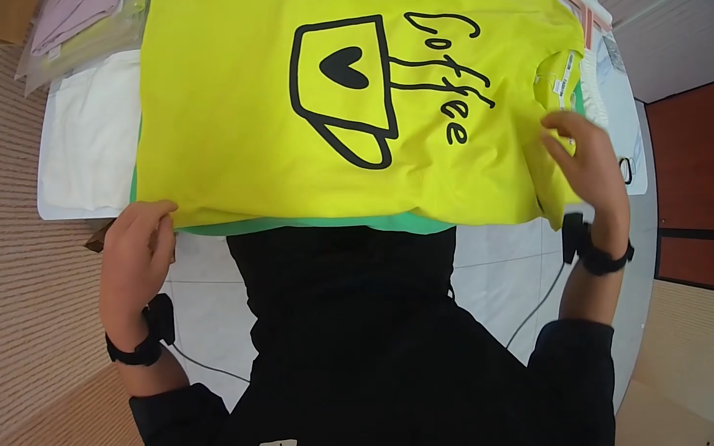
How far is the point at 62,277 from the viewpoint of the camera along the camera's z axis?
23.36 inches

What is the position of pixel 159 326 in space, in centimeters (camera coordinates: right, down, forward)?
(-22.4, 12.4, 27.8)

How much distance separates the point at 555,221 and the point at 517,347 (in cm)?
21.4

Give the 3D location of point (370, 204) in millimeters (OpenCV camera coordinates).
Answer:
(14, -19, 311)

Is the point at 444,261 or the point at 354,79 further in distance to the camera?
the point at 444,261

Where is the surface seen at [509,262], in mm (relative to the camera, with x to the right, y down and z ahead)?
(660, 175, 1169)

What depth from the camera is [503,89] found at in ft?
1.135

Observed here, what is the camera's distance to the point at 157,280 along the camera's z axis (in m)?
0.238

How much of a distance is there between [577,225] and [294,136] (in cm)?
35.9

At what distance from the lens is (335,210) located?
1.013 ft

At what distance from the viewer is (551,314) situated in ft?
1.200

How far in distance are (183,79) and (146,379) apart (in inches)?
14.04

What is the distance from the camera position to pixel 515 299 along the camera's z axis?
3.921ft

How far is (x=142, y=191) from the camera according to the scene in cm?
29.5

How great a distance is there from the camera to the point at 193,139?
0.292 metres

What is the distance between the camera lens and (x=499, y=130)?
0.336 metres

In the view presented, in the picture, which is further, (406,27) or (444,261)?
(444,261)

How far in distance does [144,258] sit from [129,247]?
17mm

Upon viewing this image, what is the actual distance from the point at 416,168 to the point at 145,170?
32.0cm

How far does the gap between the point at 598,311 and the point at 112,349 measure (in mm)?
551
